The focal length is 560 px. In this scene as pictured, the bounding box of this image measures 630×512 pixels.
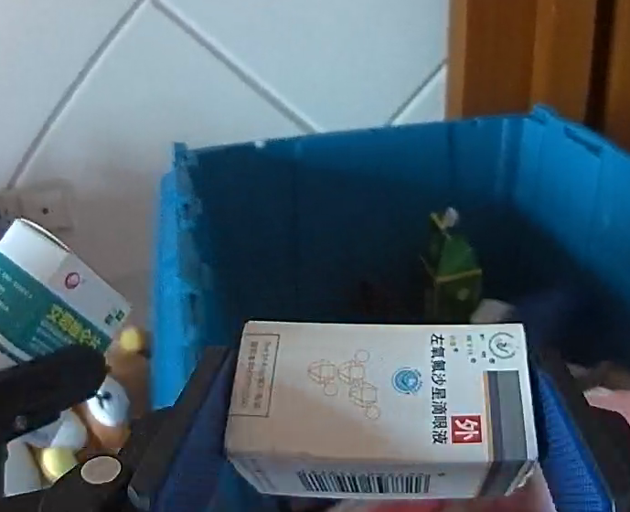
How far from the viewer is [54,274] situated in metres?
0.142

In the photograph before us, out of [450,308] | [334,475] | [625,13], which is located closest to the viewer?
[334,475]

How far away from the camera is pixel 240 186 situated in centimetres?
54.8

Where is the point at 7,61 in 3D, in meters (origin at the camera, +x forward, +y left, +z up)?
(0.692, 0.451, 0.265)

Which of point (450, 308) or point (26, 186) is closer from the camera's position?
point (450, 308)

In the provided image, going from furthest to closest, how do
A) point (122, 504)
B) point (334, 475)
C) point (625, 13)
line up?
point (625, 13), point (334, 475), point (122, 504)

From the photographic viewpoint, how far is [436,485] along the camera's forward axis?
0.334 ft

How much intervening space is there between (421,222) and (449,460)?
0.524 meters

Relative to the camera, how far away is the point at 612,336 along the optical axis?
18.86 inches

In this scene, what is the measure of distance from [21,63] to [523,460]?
0.823 meters

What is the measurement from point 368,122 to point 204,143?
0.258 meters

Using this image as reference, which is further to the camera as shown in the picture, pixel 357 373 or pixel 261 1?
pixel 261 1

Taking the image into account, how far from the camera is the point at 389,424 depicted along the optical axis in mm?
97

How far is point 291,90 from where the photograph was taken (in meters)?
0.816

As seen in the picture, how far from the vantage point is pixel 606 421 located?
82 mm

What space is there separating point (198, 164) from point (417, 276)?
270 millimetres

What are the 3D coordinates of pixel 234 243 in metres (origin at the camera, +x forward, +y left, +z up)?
(0.569, 0.082, 0.012)

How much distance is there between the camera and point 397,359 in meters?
0.104

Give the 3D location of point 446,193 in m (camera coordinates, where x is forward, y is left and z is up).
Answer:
(0.599, -0.143, 0.068)

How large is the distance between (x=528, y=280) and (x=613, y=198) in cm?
17.1

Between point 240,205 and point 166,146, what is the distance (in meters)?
0.318

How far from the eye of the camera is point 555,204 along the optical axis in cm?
55.1

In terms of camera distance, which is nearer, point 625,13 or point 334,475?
point 334,475
